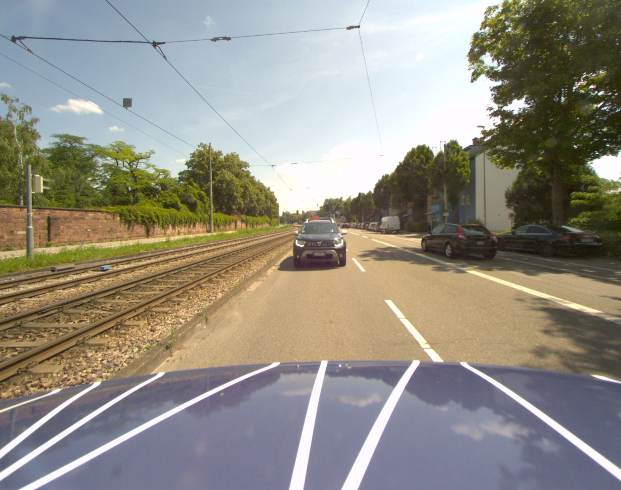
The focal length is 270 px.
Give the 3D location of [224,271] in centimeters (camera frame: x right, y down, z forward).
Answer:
(-269, 83, 891)

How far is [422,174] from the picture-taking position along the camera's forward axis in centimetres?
3827

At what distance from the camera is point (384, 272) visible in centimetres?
856

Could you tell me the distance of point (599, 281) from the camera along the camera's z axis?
6.96 metres

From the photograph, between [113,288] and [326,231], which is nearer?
[113,288]

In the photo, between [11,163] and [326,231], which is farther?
[11,163]

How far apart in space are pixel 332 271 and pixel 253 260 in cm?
446

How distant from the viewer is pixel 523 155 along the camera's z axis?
14.6 metres

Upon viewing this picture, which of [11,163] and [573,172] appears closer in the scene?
[573,172]

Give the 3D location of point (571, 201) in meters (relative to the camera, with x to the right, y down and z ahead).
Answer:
(18.07, -2.99, 17.61)

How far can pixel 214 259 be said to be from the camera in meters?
11.8

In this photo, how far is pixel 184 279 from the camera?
8763mm

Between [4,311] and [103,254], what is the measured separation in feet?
21.8

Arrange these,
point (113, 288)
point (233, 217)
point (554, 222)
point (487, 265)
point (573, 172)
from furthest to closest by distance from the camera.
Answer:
point (233, 217)
point (573, 172)
point (554, 222)
point (487, 265)
point (113, 288)

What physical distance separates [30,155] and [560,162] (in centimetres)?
4470

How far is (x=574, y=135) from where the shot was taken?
1329 cm

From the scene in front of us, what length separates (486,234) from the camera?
9.92 m

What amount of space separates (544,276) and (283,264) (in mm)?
8560

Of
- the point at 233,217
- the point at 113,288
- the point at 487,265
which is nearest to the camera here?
the point at 113,288

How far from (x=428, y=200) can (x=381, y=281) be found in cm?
4326

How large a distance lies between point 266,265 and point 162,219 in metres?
17.5

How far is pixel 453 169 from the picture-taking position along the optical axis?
28762mm

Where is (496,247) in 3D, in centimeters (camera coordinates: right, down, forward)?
(596, 8, 838)
